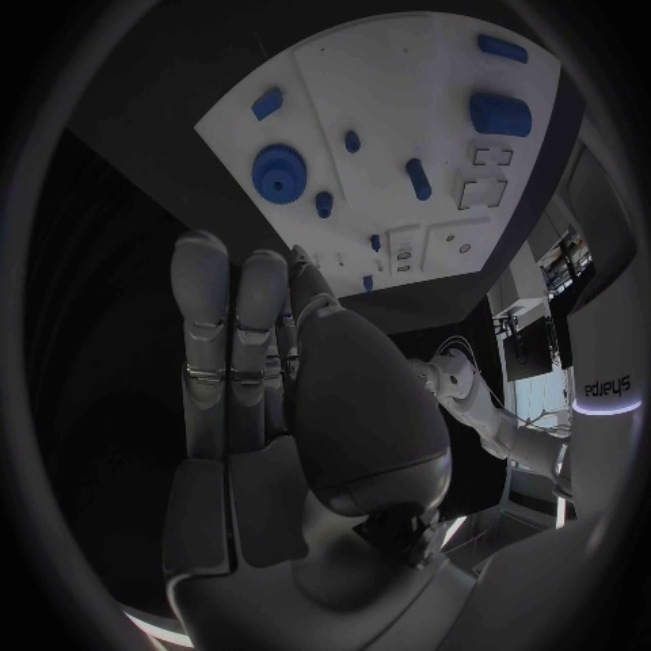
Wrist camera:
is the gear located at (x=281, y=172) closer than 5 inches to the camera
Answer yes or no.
no
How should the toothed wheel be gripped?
Grip it gently by opposite sides of its rim and lift it straight away from the board.
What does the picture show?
A fisheye view past a robot hand's fingers shows a white board holding various blue parts, with robot equipment in the background.
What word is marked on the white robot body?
sharpa
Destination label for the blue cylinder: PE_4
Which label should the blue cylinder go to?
The blue cylinder should go to PE_4.
